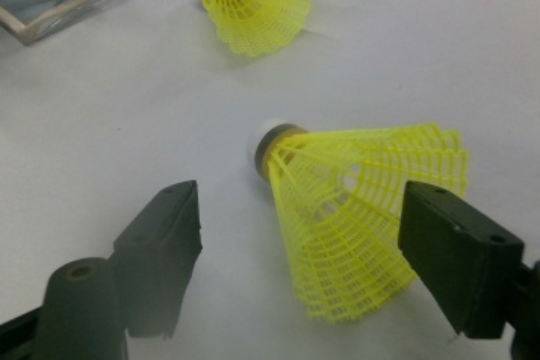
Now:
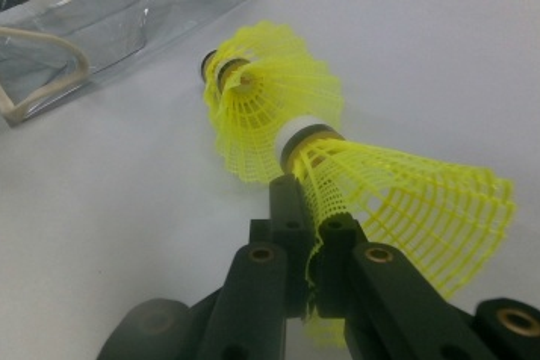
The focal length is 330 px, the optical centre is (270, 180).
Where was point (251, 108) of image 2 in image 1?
[237, 4]
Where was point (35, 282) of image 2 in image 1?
[65, 142]
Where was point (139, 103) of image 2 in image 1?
[140, 18]
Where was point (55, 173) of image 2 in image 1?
[71, 72]
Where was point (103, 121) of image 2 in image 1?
[109, 34]
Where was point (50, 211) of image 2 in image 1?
[71, 97]
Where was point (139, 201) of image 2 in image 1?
[147, 83]
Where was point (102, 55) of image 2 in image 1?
out of view
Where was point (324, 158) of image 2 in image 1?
moved
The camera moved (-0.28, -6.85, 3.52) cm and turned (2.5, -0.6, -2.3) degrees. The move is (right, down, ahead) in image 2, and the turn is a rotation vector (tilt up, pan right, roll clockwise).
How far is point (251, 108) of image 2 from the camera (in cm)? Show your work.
Match in image 1: (237, 4)
Lens distortion: small
Corrected for the turn = (237, 4) rotated by (-2.5, 0.6, 2.3) degrees = (248, 21)
Shift in y = 21 - 108 = -87 px
Pixels from centre = 21 - 180 = -159 px
Depth = (focal length * move down - pixels from centre * move ahead) / shift = (330 * (-6.85) - (-159) * 3.52) / (-87) = (-2260.5 - (-559.68)) / (-87) = -1700.82 / (-87) = 19.5 cm
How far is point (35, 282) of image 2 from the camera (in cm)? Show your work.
Match in image 1: (65, 142)
Lens distortion: small
Corrected for the turn = (65, 142) rotated by (-2.5, 0.6, 2.3) degrees = (72, 149)
Shift in y = 149 - 282 = -133 px
Pixels from centre = 149 - 180 = -31 px
Depth = (focal length * move down - pixels from centre * move ahead) / shift = (330 * (-6.85) - (-31) * 3.52) / (-133) = (-2260.5 - (-109.12)) / (-133) = -2151.38 / (-133) = 16.2 cm
